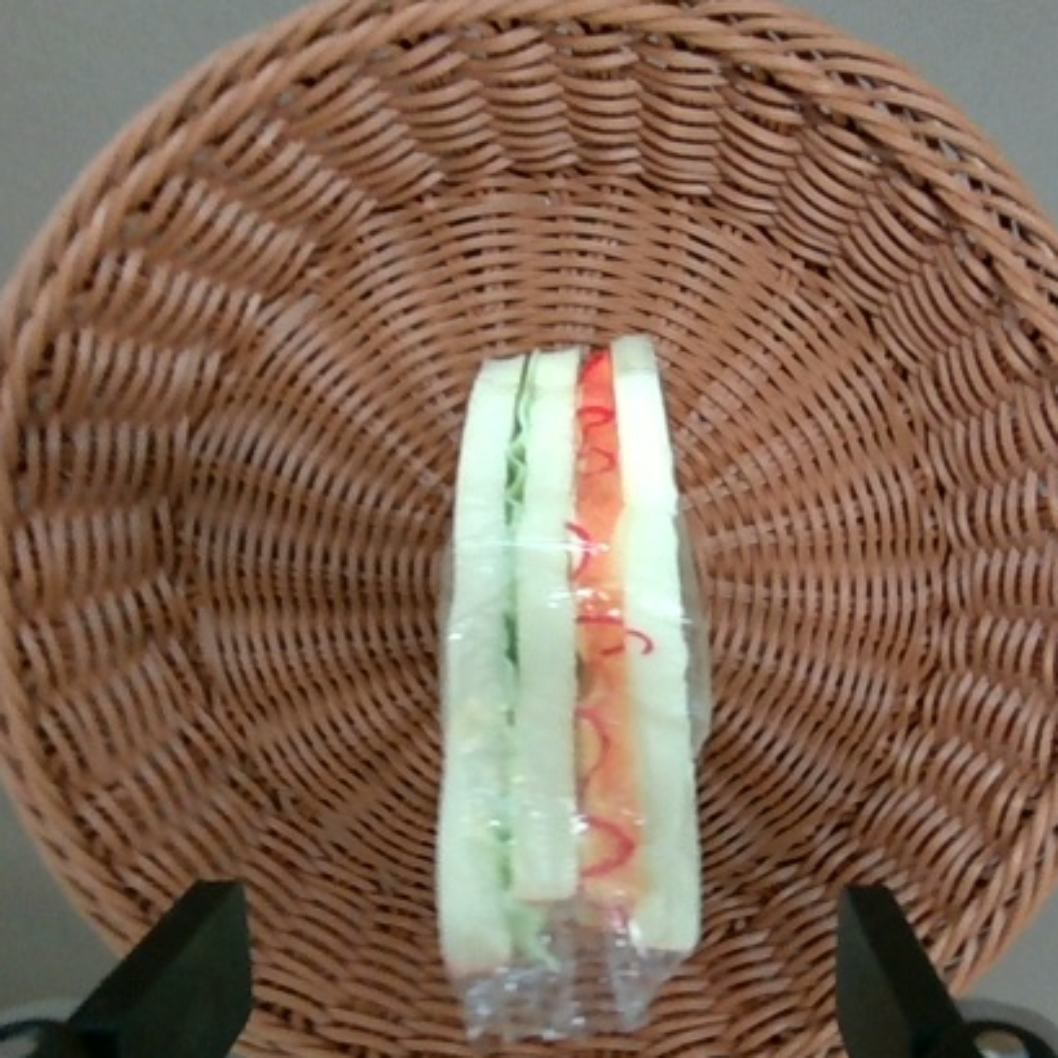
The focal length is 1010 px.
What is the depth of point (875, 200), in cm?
24.2
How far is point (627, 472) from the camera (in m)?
0.226
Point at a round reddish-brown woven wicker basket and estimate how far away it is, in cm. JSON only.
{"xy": [179, 412], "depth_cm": 27.4}
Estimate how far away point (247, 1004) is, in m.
0.149
